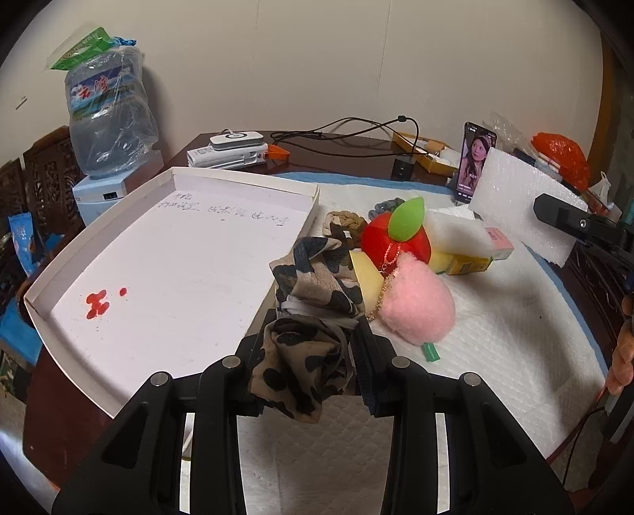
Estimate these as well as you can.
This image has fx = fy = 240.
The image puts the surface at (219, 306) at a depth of 20 cm.
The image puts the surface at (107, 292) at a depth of 18 cm.
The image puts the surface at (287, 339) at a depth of 8 cm.
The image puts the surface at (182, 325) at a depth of 18 cm.
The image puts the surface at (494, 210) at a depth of 13 cm.
